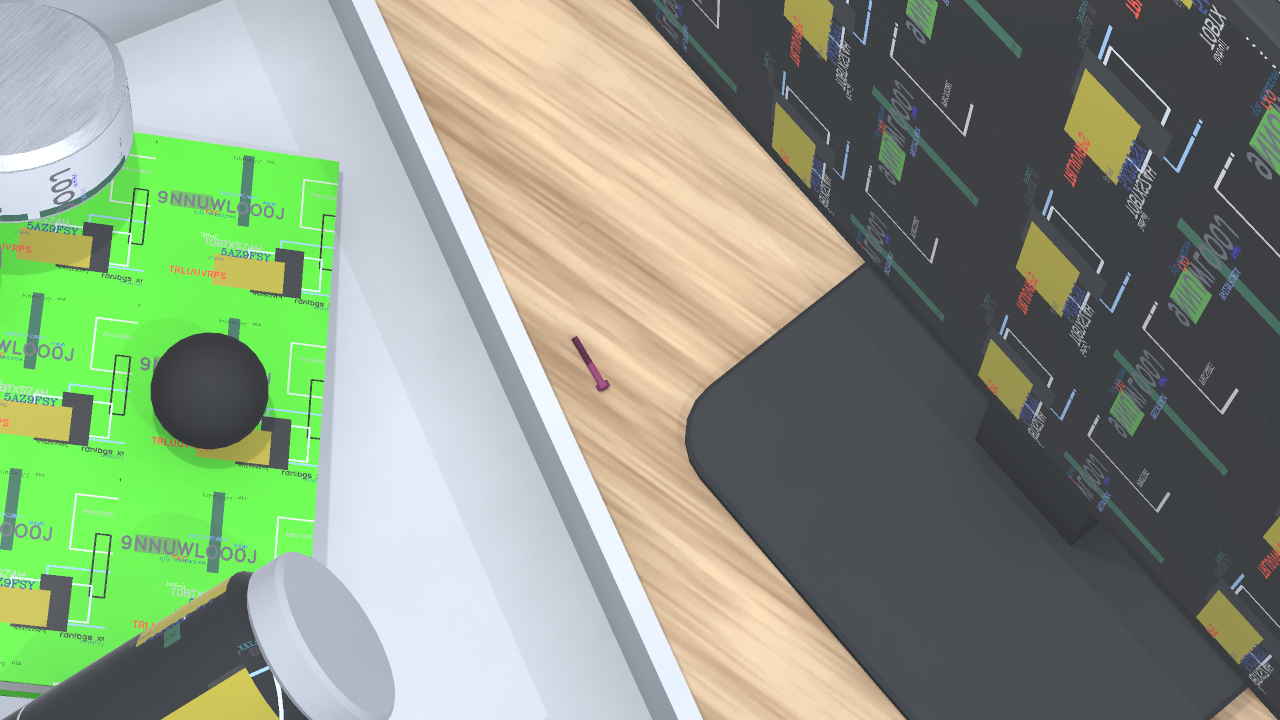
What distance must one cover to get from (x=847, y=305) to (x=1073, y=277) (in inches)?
10.26

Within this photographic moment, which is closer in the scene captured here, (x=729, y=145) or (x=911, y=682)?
(x=911, y=682)

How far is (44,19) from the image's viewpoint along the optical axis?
39.81 inches

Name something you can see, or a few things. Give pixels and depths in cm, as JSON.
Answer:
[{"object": "ball", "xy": [209, 390], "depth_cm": 99.1}]

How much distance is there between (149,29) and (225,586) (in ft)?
1.025

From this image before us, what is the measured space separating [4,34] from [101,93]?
0.157ft

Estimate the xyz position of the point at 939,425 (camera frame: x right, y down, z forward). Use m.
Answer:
(0.116, 0.025, 1.068)

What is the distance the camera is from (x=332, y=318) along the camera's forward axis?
1092 mm

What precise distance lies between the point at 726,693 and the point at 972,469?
12.8 cm

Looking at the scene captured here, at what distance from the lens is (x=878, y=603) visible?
1.047 meters

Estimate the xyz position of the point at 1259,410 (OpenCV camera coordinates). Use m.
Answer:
(0.173, 0.014, 0.773)

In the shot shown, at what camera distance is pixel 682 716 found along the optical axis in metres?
0.924

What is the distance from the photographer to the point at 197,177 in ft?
3.535

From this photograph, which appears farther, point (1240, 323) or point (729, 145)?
point (729, 145)

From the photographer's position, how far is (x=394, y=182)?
1109 millimetres

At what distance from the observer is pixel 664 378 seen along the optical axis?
3.563 feet

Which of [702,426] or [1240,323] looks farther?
[702,426]

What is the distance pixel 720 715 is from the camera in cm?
104.5
